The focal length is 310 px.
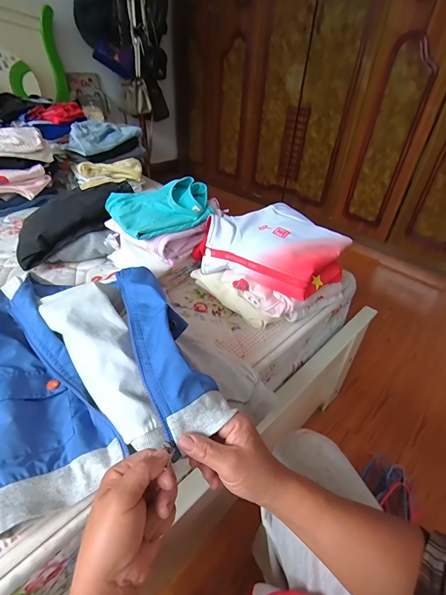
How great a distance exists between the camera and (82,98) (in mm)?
2078

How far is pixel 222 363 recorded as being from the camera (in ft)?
1.477

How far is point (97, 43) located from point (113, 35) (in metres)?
0.112

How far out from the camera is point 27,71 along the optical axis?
5.563ft

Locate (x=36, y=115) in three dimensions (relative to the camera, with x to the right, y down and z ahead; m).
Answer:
(-0.599, -0.582, 1.000)

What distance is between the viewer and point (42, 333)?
0.464 meters

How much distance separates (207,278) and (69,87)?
6.832 feet

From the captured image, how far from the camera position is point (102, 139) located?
3.331ft

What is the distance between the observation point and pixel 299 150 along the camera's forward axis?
2564mm

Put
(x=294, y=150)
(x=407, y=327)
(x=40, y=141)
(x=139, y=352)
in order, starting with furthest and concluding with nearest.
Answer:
(x=294, y=150) > (x=407, y=327) > (x=40, y=141) > (x=139, y=352)

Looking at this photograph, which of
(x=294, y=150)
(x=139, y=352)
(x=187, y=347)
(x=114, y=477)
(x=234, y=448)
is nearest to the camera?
(x=114, y=477)

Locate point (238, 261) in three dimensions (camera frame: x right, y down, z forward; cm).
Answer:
(2.8, -6.7, 58.0)

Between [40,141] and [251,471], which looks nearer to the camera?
[251,471]

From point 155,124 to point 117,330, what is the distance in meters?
2.504

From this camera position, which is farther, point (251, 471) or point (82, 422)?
point (82, 422)

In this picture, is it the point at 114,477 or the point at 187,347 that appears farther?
the point at 187,347

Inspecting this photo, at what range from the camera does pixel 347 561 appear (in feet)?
1.010

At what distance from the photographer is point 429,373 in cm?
146.0

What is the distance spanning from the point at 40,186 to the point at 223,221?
0.636m

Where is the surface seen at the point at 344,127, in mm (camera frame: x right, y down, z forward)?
(812, -1131, 2078)

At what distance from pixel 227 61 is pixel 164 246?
2.430m

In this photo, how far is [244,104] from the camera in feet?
8.039

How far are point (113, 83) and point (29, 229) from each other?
6.288ft
